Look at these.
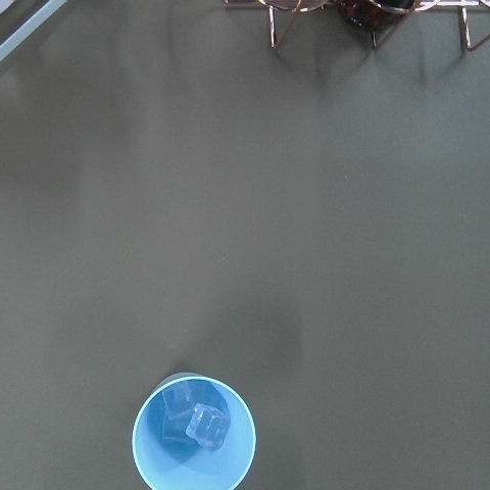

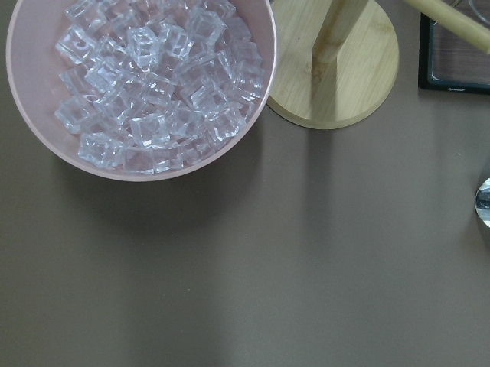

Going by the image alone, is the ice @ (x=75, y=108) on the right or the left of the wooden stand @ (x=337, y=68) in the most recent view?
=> Left
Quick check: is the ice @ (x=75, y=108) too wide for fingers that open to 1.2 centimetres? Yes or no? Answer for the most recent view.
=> Yes
